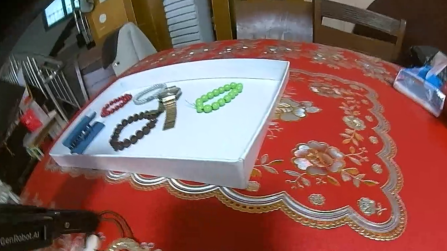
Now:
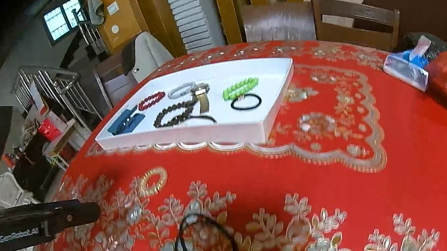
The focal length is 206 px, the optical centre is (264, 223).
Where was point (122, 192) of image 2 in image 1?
[69, 236]
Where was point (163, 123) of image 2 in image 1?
[120, 139]
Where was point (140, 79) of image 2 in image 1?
[118, 74]
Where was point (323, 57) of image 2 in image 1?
[323, 62]
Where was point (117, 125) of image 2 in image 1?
[73, 137]
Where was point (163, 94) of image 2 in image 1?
[130, 97]
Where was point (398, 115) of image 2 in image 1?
[415, 149]
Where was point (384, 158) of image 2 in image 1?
[403, 217]
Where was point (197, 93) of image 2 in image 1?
[164, 99]
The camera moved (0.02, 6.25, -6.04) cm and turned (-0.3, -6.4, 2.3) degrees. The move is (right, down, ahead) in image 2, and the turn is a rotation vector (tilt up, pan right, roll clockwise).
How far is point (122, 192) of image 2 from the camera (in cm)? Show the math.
Same point in image 1: (69, 236)
Lens distortion: too large to triangulate
Depth ~ 22.7 cm
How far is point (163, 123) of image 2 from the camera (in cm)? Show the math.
Same point in image 1: (120, 139)
Lens distortion: too large to triangulate
Depth ~ 27.8 cm
